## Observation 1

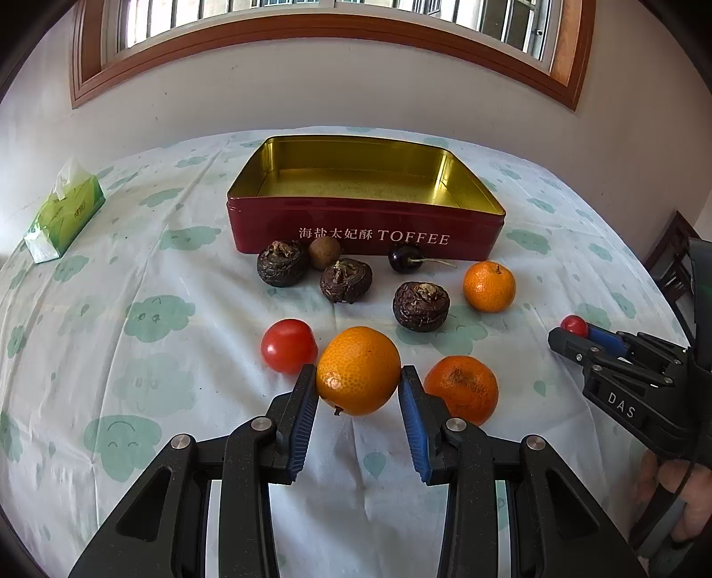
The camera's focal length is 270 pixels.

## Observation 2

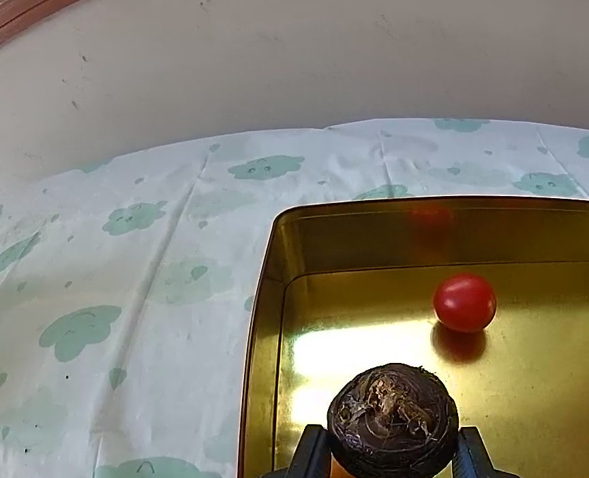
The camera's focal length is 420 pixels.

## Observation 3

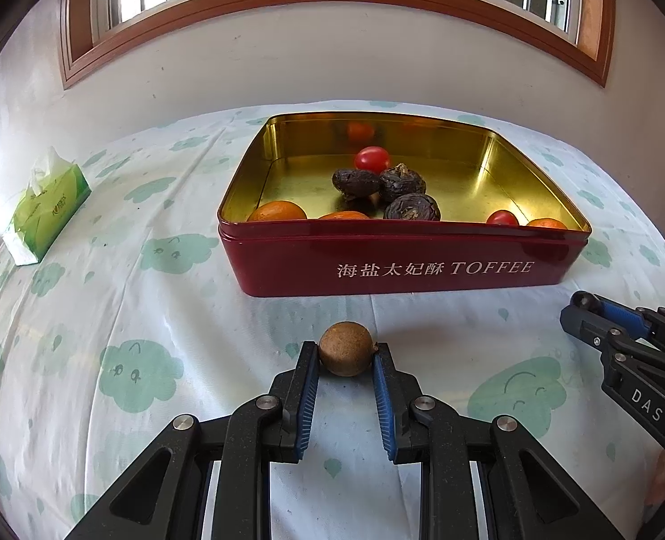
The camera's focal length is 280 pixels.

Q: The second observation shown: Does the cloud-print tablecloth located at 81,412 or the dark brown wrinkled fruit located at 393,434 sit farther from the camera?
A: The cloud-print tablecloth
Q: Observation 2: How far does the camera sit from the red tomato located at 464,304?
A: Approx. 0.188 metres
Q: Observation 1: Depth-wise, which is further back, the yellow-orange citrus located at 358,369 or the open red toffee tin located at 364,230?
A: The open red toffee tin
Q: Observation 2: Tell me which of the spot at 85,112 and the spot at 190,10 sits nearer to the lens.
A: The spot at 190,10
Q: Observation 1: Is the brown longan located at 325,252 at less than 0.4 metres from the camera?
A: Yes
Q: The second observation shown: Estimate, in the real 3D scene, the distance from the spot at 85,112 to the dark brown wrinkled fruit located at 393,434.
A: Approx. 0.649 metres
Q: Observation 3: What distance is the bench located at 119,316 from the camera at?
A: Approx. 0.142 metres
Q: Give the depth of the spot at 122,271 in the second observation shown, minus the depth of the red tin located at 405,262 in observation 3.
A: 0.158 metres
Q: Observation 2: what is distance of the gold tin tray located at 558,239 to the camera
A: Approx. 0.219 metres
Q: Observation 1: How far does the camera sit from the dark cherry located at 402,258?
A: Approx. 0.201 metres
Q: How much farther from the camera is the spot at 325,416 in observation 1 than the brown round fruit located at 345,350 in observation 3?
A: 0.028 metres
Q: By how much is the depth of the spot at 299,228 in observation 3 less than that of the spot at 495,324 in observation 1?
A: 0.071 metres
